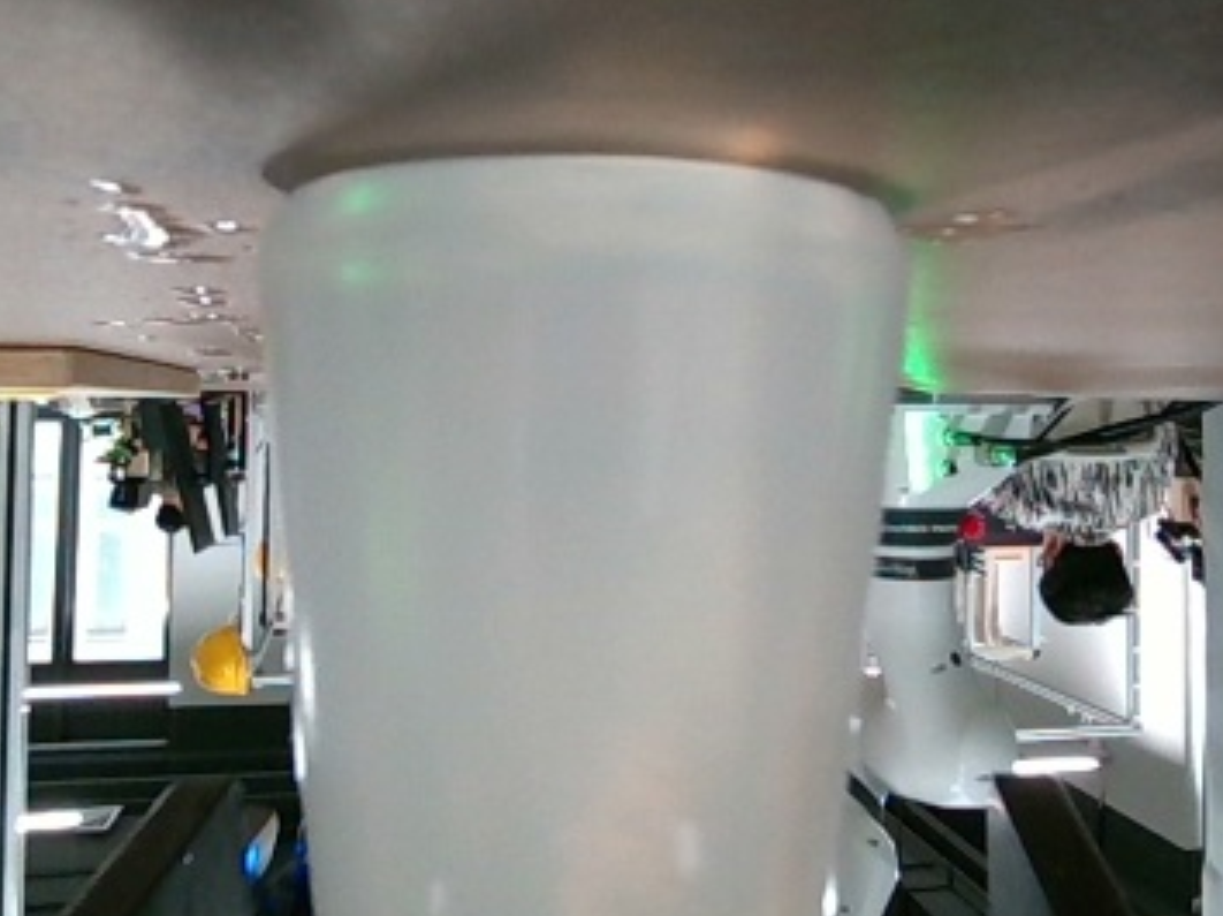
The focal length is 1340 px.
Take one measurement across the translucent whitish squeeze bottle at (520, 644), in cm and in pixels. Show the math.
Actual size: about 5.7 cm
Endpoints: (295, 644), (858, 644)
Apparent size = 858 - 295 = 563 px
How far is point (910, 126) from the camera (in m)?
0.111
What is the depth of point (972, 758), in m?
1.239
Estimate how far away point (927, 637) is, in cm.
128.6
